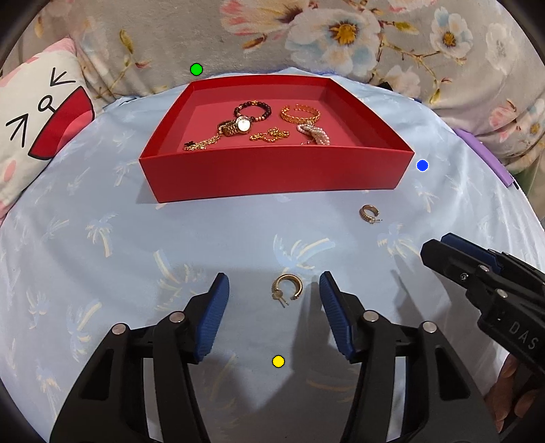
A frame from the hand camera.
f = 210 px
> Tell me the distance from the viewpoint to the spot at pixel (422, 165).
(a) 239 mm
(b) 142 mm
(a) 239 mm
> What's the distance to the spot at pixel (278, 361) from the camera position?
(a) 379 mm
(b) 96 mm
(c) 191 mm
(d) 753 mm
(b) 96 mm
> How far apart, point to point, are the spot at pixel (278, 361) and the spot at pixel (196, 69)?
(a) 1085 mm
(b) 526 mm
(b) 526 mm
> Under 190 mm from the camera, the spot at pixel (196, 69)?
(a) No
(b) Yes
(a) No
